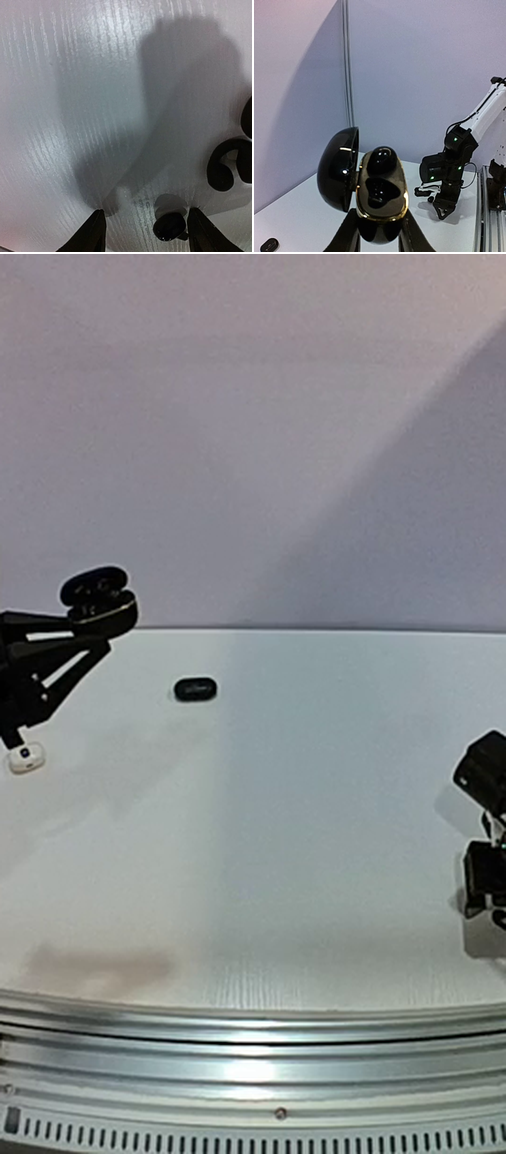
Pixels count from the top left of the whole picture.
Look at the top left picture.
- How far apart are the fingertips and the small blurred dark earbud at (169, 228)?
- 0.6 inches
